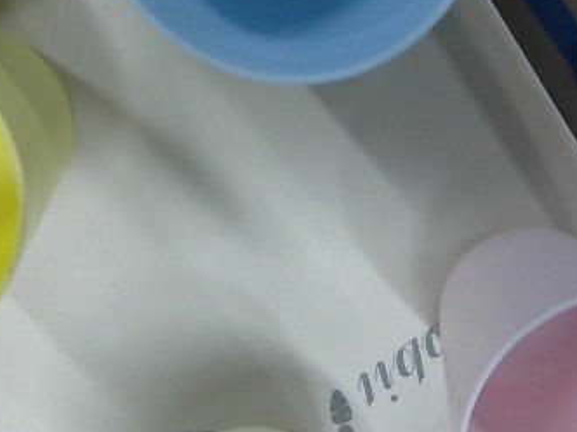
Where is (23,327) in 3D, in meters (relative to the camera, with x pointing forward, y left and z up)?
(0.259, 0.079, -0.033)

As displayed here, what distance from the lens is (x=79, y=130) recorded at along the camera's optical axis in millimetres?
241

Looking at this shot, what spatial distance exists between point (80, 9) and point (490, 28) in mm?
118

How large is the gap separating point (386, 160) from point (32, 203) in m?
0.107

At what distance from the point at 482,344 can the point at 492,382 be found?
0.086m

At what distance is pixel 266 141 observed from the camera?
0.795 feet

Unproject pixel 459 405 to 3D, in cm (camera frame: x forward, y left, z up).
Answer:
(18.6, -4.0, -4.4)

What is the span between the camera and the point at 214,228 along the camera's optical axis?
250 mm

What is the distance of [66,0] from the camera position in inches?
9.08

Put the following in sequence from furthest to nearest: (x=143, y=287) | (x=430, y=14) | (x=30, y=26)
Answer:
(x=143, y=287), (x=30, y=26), (x=430, y=14)

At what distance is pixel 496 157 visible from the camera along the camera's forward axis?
24.4 cm

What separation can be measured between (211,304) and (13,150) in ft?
0.335

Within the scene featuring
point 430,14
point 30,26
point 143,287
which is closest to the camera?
point 430,14

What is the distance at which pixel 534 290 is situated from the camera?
18.9 centimetres

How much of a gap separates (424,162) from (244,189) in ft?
0.182

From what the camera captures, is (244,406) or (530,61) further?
(244,406)

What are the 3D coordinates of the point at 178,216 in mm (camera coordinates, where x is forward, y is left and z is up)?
(249, 33, 0)

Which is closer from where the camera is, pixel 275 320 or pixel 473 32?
pixel 473 32

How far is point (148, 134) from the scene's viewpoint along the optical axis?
24.2 centimetres

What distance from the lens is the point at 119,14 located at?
231mm

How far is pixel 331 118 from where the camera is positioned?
241 mm

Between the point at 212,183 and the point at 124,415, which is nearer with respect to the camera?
the point at 212,183

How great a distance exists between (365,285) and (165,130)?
77mm
